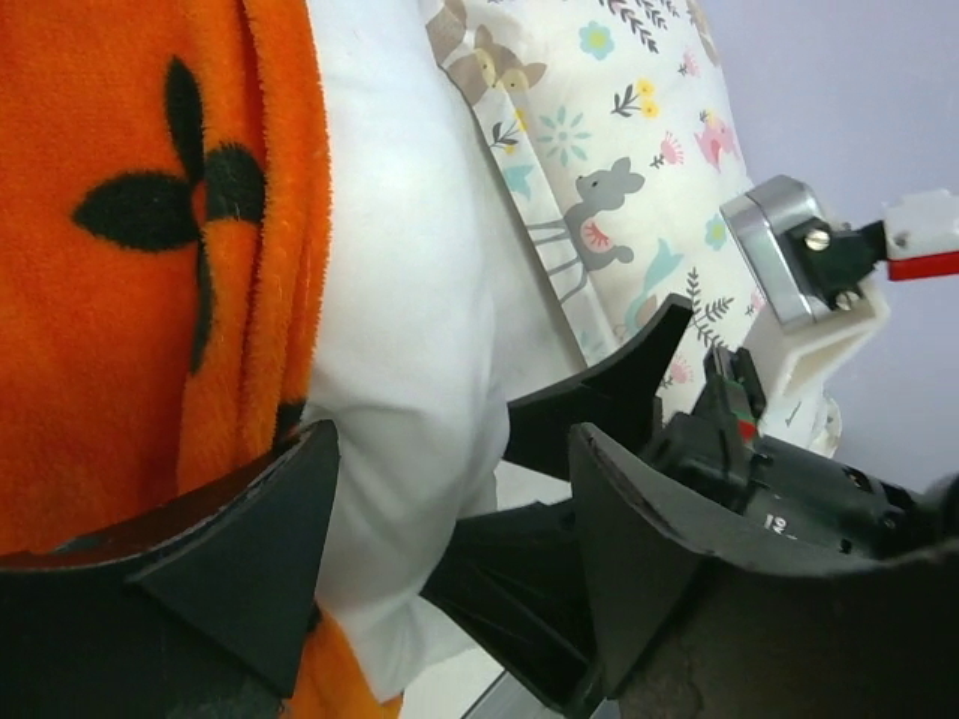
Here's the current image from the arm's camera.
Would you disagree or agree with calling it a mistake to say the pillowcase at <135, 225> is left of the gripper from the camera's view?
disagree

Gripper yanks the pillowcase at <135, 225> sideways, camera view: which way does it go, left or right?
right

